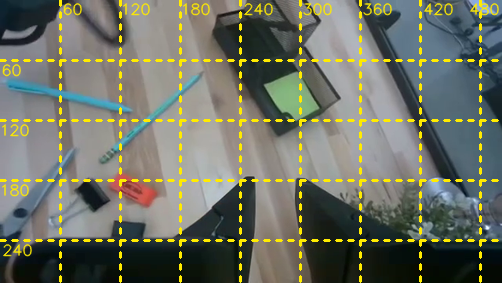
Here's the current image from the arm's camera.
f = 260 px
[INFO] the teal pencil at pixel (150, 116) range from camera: 33cm.
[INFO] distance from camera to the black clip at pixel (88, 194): 27cm.
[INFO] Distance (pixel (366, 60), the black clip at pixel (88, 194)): 54cm.
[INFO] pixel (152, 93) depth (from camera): 35cm.
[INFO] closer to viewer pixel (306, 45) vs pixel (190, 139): Pixel (190, 139).
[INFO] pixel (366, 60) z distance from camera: 53cm.
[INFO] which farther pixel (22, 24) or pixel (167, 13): Pixel (167, 13).
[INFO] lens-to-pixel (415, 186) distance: 44cm.
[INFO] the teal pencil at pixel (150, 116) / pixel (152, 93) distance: 4cm.
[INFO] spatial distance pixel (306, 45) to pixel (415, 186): 32cm.
